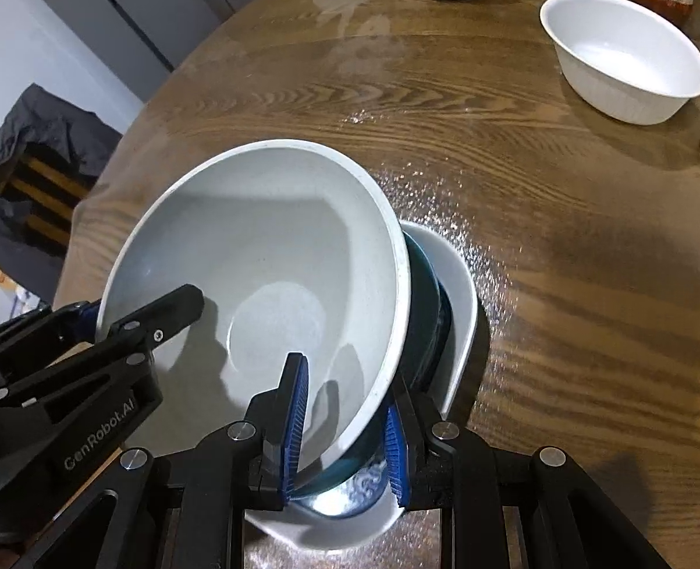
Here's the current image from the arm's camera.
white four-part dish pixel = Not in frame.
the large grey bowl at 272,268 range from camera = 173 mm.
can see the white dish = Yes.
